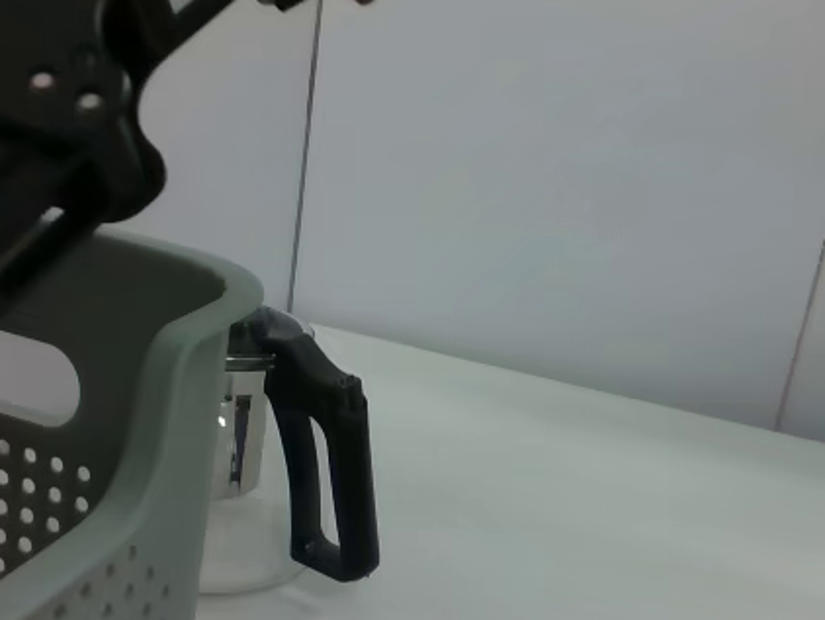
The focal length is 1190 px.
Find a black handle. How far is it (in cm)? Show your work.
Location: (307, 390)
Edge pixels: (299, 326), (349, 581)
Size in the image = √((349 − 299)² + (581 − 326)²) = 260 px
Physical size ≈ 11.4 cm
Distance from the camera = focal length × physical size / size in the image = 1190 × 11.4 / 260 = 52.2 cm
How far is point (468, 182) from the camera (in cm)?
87.6
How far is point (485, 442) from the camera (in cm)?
75.8
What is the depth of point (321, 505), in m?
0.54
